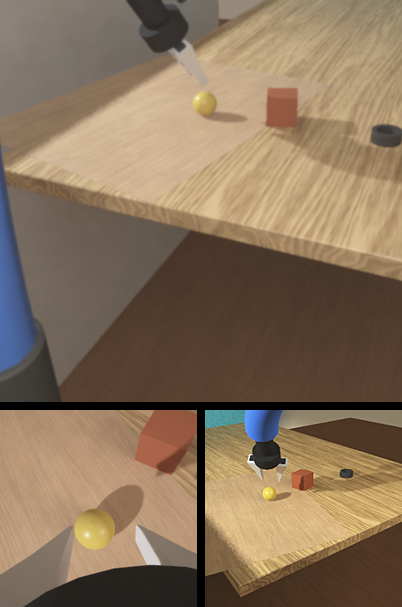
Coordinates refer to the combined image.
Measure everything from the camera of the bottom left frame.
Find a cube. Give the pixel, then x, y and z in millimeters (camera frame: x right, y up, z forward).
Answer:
[167,437], at (73, 76, 182)

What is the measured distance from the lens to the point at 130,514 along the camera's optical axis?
0.695 feet

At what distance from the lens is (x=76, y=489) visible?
227 mm

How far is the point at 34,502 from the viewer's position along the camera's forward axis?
0.225 m

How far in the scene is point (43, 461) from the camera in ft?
0.800

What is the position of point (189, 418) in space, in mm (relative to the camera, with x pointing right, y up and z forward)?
(99, 99, 187)

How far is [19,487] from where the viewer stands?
234mm

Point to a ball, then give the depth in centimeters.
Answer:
[94, 528], 16.6 centimeters

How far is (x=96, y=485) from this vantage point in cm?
22.7

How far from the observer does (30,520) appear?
218mm

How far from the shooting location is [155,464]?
22.0 centimetres

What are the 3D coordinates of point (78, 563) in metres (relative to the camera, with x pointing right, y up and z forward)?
(-0.023, -0.061, 0.199)
